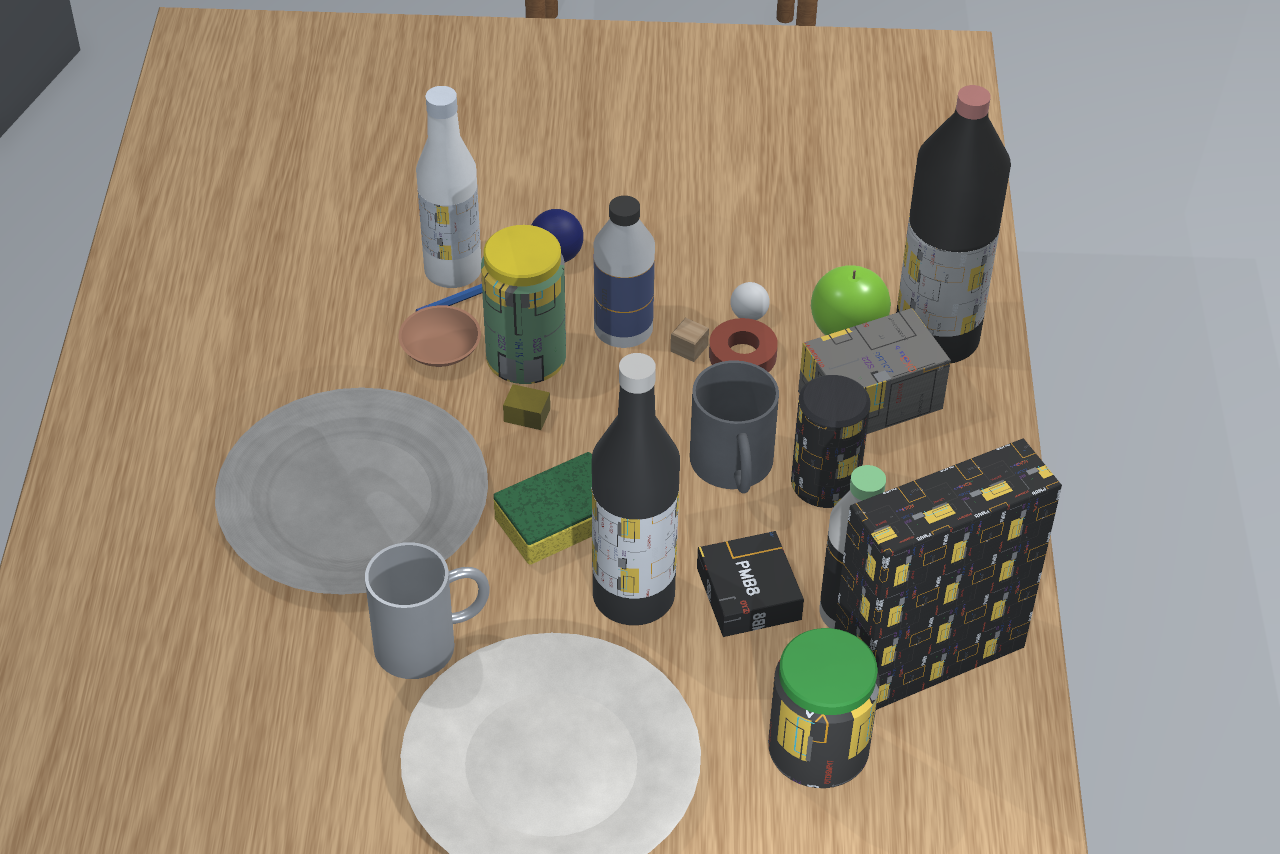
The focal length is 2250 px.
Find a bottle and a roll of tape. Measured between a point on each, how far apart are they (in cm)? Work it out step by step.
Bottle: at (624, 276), depth ≈ 219.9 cm
Roll of tape: at (746, 336), depth ≈ 227.0 cm
Offset in the image plane ≈ 13.5 cm
Depth offset = 227.0 - 219.9 = 7.1 cm
Straight-line distance = sqrt(offset in the image plane^2 + depth offset^2) = sqrt(13.5^2 + 7.1^2) = 15.3 cm
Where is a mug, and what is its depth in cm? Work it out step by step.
Pixel: (733, 442)
Edges: (727, 488), (738, 361)
Apparent size = sqrt((738 - 727)^2 + (488 - 361)^2) = 127 px
Physical size ≈ 12.1 cm
Depth = focal length * physical size / apparent size = 2250 * 12.1 / 127 = 214.4 cm
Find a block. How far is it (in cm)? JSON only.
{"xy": [526, 407], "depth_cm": 218.4}
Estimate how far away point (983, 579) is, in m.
1.91
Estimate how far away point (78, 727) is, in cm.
195.7
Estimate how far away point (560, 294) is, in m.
2.17
